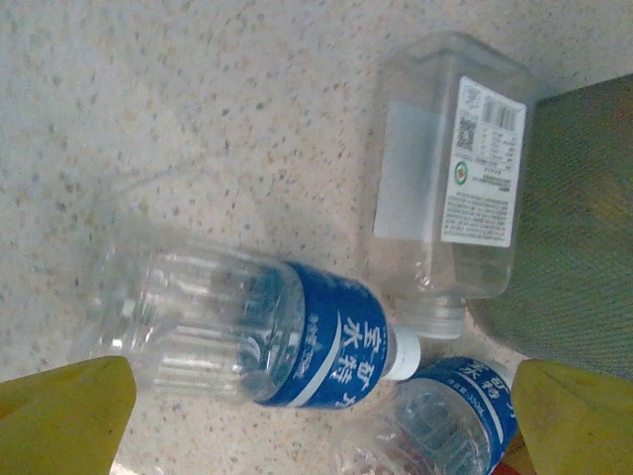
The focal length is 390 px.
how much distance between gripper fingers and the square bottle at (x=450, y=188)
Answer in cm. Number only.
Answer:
13.9
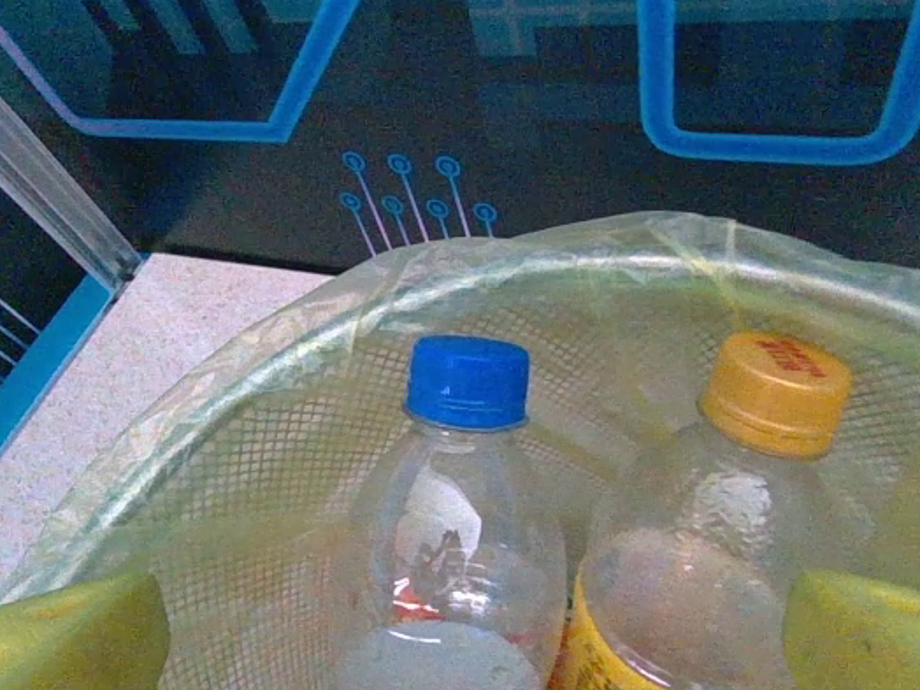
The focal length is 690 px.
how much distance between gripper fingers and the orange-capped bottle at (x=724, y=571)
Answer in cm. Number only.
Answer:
10.1
